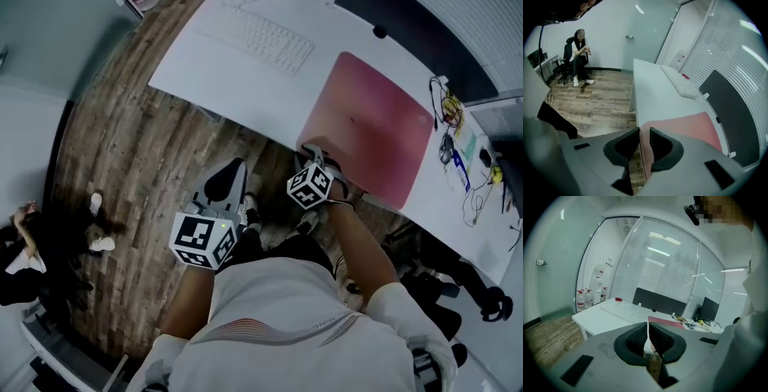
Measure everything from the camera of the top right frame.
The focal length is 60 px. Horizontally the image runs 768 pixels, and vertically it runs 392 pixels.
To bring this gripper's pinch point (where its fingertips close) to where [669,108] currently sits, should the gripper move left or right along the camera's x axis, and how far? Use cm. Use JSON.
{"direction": "right", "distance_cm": 8.0}

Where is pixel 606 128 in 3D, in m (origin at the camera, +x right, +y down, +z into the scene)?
(-0.523, 0.400, 0.632)

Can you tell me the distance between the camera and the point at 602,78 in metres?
1.208

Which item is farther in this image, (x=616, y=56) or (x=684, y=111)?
(x=616, y=56)

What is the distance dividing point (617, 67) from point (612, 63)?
0.610ft

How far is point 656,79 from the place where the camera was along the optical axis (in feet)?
0.887

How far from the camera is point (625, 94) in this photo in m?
1.108

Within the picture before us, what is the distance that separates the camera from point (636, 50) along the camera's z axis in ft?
3.737

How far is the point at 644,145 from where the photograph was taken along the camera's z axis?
87 mm

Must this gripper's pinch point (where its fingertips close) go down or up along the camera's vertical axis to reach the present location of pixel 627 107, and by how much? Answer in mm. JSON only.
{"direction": "down", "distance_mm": 86}

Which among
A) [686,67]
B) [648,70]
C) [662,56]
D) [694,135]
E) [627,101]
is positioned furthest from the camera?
[662,56]

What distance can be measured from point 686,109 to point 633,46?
1.614 metres

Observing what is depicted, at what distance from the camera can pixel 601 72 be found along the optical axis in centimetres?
135.5

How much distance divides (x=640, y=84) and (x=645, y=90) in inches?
1.52

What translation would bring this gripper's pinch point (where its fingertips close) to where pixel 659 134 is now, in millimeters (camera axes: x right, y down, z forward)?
(27, -2, -32)

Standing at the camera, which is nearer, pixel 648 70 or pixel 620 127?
pixel 648 70

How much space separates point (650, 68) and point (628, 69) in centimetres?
141.2

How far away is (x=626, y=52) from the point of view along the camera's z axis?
1186 mm

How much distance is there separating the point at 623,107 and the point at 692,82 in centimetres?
99.9

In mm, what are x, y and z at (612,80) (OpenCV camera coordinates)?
(-810, -454, 1265)

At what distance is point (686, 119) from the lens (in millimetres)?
157

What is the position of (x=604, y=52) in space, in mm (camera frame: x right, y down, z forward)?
(-1045, -1204, 1068)

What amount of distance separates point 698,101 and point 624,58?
171.1cm

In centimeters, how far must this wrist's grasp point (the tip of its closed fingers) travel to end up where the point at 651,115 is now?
4.1

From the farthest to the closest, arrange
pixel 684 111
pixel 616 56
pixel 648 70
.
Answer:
pixel 616 56 → pixel 648 70 → pixel 684 111

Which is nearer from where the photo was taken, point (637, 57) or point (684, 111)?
point (684, 111)

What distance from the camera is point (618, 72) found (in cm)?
155.2
